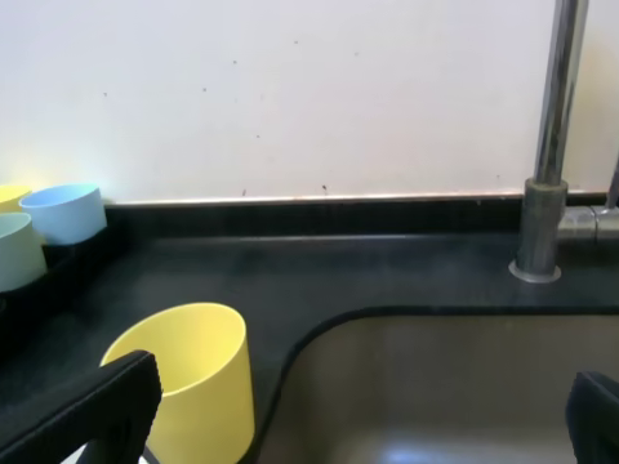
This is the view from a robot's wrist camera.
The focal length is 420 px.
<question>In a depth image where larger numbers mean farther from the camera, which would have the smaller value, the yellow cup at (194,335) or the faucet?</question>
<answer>The yellow cup</answer>
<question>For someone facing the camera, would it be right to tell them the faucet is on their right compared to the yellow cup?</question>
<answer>No</answer>
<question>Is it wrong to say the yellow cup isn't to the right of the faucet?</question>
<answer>No</answer>
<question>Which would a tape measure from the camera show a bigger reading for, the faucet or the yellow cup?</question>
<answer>The faucet</answer>
